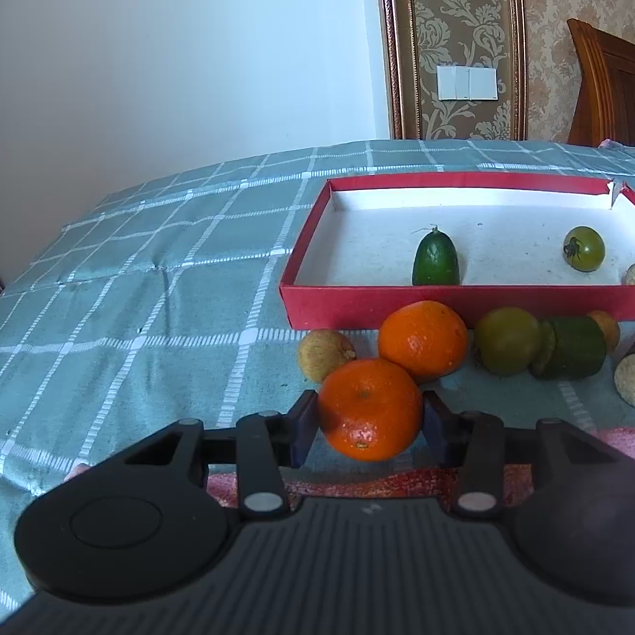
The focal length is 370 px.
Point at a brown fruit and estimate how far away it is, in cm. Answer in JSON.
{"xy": [325, 349], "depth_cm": 17.6}
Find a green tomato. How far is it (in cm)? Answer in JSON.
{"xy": [582, 245], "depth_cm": 23.3}
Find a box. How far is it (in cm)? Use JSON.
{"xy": [346, 274], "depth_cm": 26.5}
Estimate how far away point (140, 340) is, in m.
0.226
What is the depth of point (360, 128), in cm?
83.3
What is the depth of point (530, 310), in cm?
19.1
